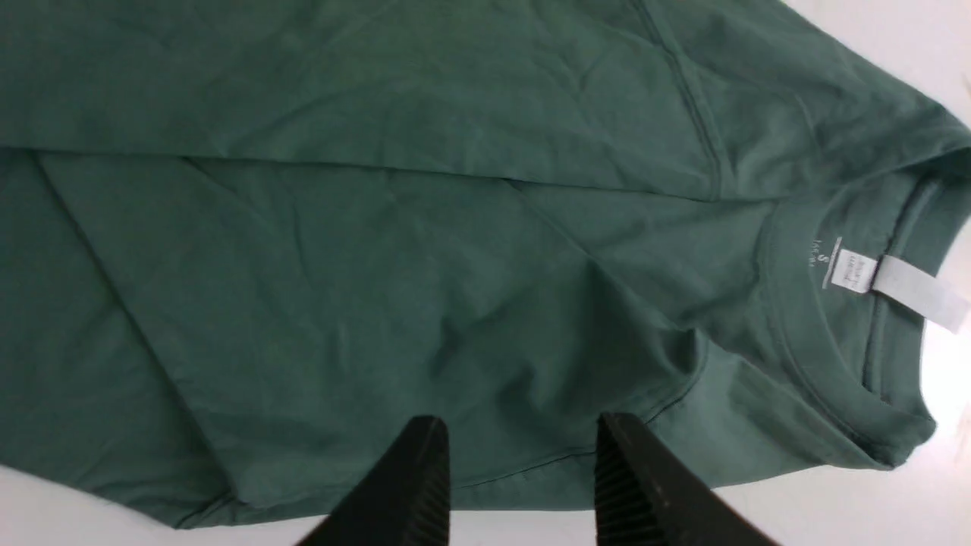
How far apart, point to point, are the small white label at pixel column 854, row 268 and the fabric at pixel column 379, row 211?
Approximately 10.0 inches
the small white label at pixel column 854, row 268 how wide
Approximately 0.8 inches
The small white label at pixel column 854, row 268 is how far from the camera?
Approximately 14.6 inches
